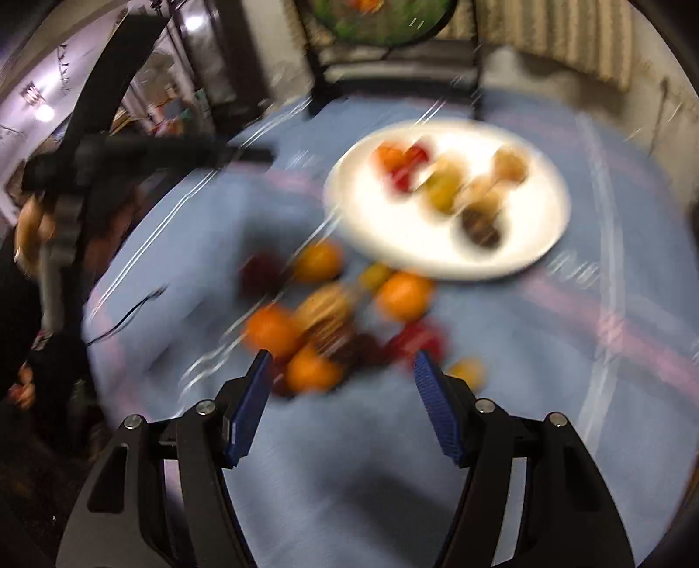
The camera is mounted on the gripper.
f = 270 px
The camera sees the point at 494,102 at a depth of 15.1 inches.
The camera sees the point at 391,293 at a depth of 7.6 inches.
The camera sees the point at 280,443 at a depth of 6.8 inches.
